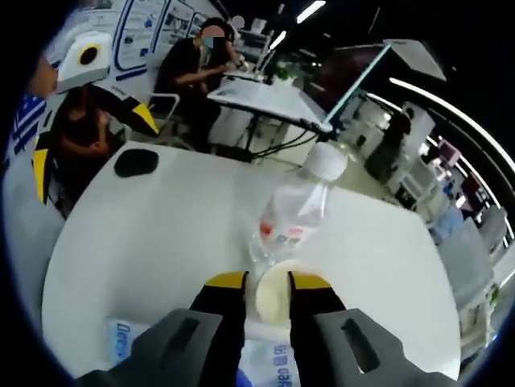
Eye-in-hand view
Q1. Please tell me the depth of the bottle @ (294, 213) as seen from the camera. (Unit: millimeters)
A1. Depth: 149 millimeters.

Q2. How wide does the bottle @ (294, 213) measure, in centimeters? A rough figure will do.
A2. roughly 5 centimeters

